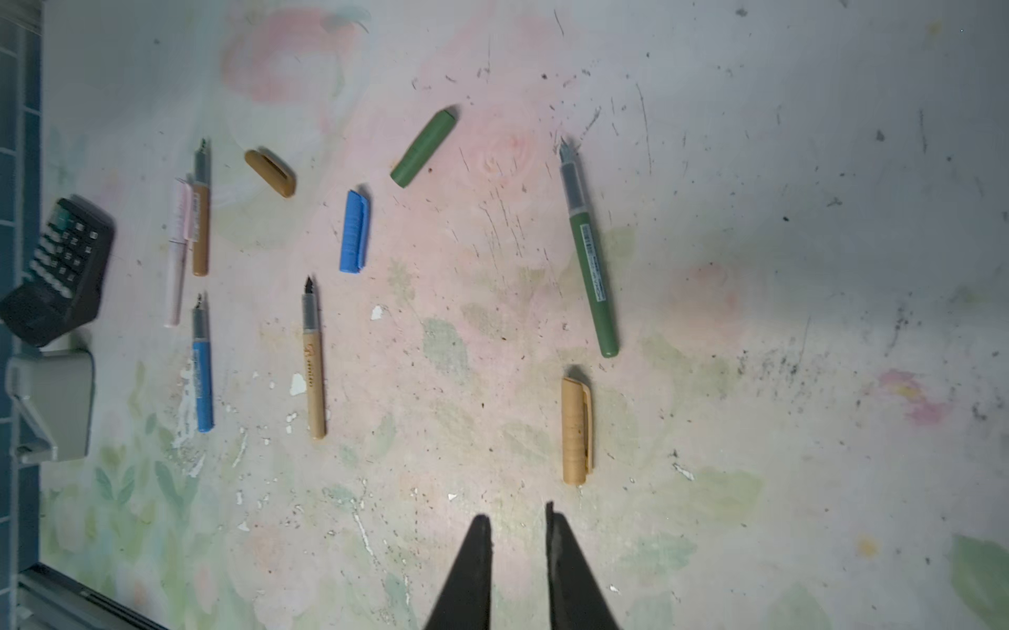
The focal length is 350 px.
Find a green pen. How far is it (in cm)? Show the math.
Pixel: (586, 239)
Endpoints: (565, 143), (610, 357)
Size in the image = sqrt((610 - 565)^2 + (357 - 143)^2) = 219 px
Actual size: about 12.2 cm
Depth = focal length * actual size / size in the image = 350 * 12.2 / 219 = 19.5 cm
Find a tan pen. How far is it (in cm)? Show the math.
Pixel: (310, 309)
Endpoints: (308, 278), (317, 438)
Size in the image = sqrt((317 - 308)^2 + (438 - 278)^2) = 160 px
Actual size: about 12.2 cm
Depth = focal length * actual size / size in the image = 350 * 12.2 / 160 = 26.7 cm
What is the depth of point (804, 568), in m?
0.176
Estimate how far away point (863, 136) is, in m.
0.169
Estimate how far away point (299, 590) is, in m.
0.300
